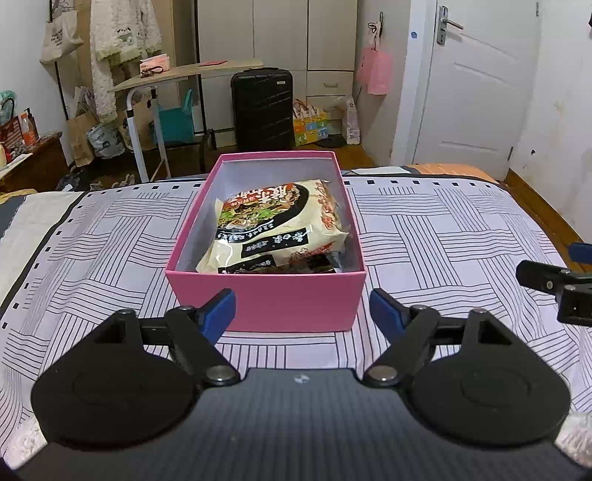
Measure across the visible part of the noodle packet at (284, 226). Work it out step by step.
Real size ≈ 14.2 cm
Edges: (213, 240), (338, 217)
Size in pixels = √((338 − 213)² + (240 − 217)²) = 127 px
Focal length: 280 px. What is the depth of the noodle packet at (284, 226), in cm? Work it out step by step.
Depth = focal length × real size / size in pixels = 280 × 14.2 / 127 = 31.3 cm
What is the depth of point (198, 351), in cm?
6.9
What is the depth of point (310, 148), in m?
1.77
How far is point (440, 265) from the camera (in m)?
0.39
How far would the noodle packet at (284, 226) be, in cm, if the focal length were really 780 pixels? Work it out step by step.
Depth = focal length × real size / size in pixels = 780 × 14.2 / 127 = 87.2 cm
